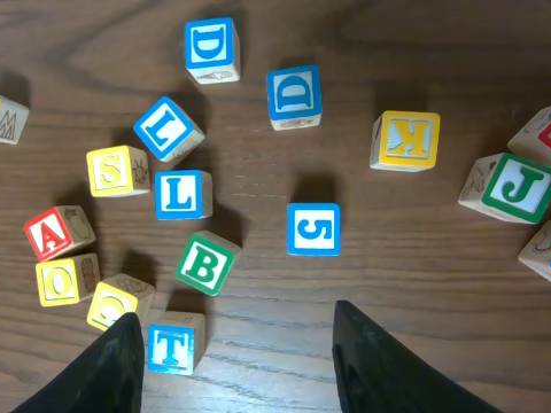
What tool-frame translation puts the tip on the blue-bordered cube at (293, 84)?
A: right by 4 cm, down by 4 cm, forward by 16 cm
B: left by 4 cm, up by 4 cm, forward by 16 cm
C: right by 4 cm, up by 4 cm, forward by 16 cm
D: left by 4 cm, down by 4 cm, forward by 16 cm
Answer: C
From the wrist camera view, how far is the blue-rimmed cube at (313, 218) from the fingertips?
A: 7 cm
B: 3 cm
C: 26 cm
D: 13 cm
Answer: D
